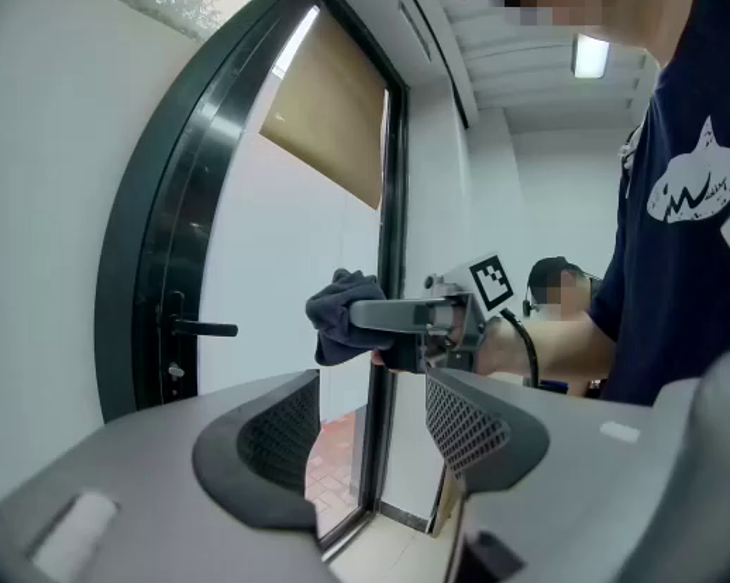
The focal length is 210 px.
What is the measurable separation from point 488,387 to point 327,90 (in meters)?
0.934

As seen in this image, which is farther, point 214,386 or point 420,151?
point 420,151

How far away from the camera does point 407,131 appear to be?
1.015 metres

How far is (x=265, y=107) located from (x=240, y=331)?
1.933 ft

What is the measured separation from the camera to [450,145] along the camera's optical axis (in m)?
0.931

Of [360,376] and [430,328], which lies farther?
[360,376]

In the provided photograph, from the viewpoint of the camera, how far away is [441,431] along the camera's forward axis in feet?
0.334

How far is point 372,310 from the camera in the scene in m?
0.199

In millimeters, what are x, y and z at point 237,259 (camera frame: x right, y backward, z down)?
(-292, -442, -69)

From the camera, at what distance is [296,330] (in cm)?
59.1

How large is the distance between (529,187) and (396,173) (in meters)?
1.035

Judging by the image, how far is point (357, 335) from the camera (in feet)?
0.695

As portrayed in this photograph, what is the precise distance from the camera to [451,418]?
94mm

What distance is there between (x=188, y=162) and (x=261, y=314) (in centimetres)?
36.9

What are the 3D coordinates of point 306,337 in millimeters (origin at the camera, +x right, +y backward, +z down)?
(-174, -622, 138)

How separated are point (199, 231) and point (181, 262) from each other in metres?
0.071

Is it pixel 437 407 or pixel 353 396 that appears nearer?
pixel 437 407

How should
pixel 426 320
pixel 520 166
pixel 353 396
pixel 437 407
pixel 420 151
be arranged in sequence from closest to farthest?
1. pixel 437 407
2. pixel 426 320
3. pixel 353 396
4. pixel 420 151
5. pixel 520 166

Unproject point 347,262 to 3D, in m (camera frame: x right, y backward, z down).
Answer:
(-0.064, -0.764, -0.105)

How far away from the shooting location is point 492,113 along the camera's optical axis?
3.987 ft

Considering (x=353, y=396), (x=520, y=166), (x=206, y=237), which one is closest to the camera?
(x=206, y=237)

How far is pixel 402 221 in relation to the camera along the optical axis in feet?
3.221

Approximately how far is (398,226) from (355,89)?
2.171 feet
